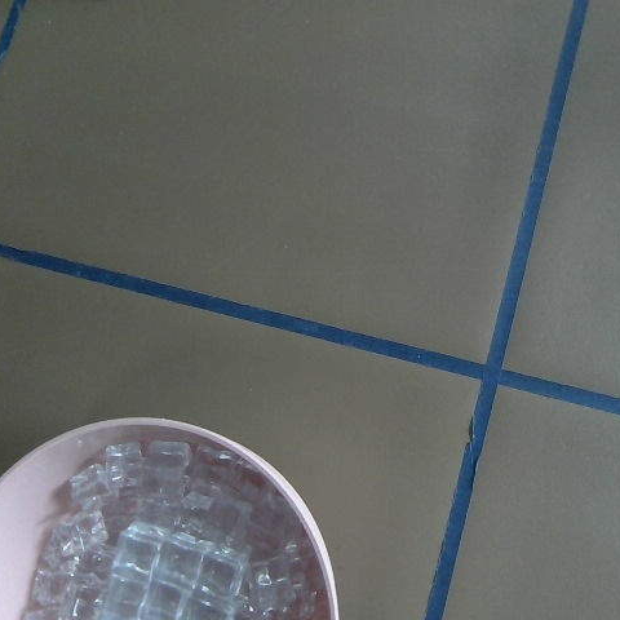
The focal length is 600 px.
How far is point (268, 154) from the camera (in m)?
0.413
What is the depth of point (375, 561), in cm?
37.1
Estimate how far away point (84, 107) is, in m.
0.430
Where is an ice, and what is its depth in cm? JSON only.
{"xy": [92, 491], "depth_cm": 33.8}
